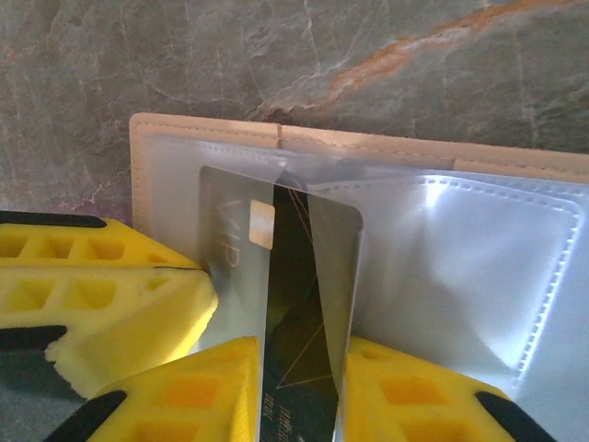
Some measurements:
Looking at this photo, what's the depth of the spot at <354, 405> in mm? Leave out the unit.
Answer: 67
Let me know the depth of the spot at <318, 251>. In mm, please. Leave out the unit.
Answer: 83
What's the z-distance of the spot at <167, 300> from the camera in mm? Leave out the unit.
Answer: 88
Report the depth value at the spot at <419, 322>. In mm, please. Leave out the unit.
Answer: 78
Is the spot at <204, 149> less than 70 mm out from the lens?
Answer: no
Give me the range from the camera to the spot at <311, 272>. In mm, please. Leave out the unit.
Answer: 85
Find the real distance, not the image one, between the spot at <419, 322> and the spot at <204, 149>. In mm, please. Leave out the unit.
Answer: 74
